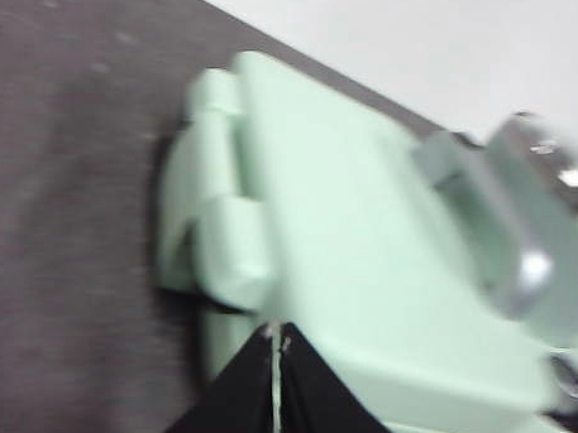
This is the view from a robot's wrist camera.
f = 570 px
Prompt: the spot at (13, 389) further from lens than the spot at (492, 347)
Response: Nope

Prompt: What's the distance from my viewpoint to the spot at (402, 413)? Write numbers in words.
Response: Twenty-five centimetres

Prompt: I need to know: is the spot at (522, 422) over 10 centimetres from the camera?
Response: Yep

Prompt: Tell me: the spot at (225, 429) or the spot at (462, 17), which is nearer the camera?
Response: The spot at (225, 429)

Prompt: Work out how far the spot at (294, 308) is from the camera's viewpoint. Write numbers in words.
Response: Twenty-three centimetres

